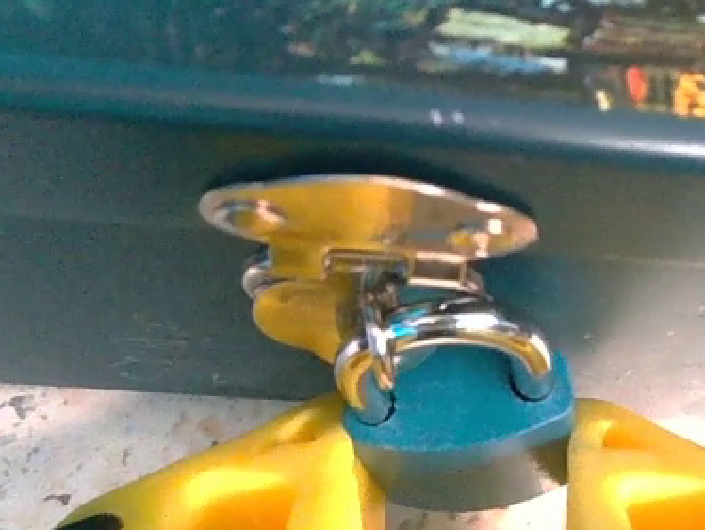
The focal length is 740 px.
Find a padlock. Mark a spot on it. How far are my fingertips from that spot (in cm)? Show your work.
Where the fingertips would meet: at (465, 442), depth ≈ 9.3 cm
Padlock: at (470, 427), depth ≈ 7.5 cm
Ahead = object depth - fingertip depth = 7.5 - 9.3 = -1.8 cm
Right of the fingertips ≈ 0.0 cm
Down from the fingertips ≈ -0.8 cm
Straight-line distance = √(ahead² + right² + down²) = √((-1.8)² + 0.0² + (-0.8)²) = 2.0 cm
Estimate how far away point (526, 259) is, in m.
0.068
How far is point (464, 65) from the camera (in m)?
0.051
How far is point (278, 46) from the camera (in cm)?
5.0
